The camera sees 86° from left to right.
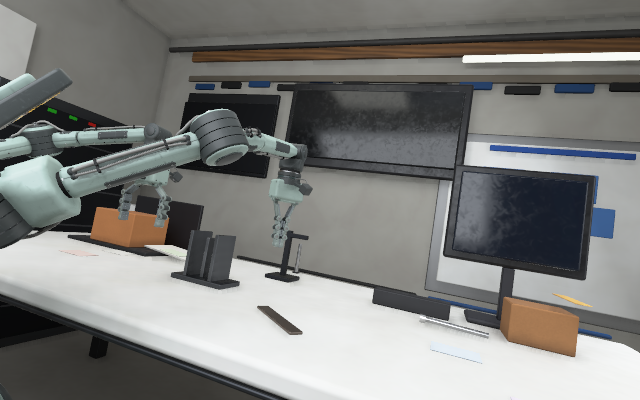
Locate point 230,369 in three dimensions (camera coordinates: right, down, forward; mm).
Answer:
(-166, 314, 636)

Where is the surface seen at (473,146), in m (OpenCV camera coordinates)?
(1.072, -0.373, 2.397)

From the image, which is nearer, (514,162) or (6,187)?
(6,187)

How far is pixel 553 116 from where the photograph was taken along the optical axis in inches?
90.20

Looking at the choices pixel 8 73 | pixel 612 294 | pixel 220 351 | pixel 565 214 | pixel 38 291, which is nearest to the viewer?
pixel 220 351

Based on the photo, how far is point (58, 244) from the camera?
1.488 metres

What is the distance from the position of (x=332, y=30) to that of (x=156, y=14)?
5.335ft

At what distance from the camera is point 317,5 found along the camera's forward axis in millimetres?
2625

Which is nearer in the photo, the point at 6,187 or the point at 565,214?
the point at 6,187

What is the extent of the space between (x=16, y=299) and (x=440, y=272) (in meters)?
2.202

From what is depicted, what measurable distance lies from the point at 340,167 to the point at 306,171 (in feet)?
1.086

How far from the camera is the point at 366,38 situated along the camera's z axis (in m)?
2.819

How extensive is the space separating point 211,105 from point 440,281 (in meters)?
2.481

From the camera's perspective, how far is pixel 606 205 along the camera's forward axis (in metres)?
2.098

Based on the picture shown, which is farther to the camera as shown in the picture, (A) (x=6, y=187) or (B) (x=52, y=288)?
(B) (x=52, y=288)

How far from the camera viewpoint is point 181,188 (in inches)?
128.37

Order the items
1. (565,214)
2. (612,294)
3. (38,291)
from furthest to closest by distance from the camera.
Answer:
1. (612,294)
2. (565,214)
3. (38,291)

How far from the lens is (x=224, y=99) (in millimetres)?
3188

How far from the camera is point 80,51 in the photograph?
8.980 feet

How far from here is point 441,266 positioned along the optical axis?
236.7 cm

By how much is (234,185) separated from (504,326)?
95.66 inches

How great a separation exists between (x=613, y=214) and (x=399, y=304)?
1.703 m

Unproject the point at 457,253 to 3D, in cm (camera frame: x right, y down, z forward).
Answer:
(54.1, 21.0, 135.1)
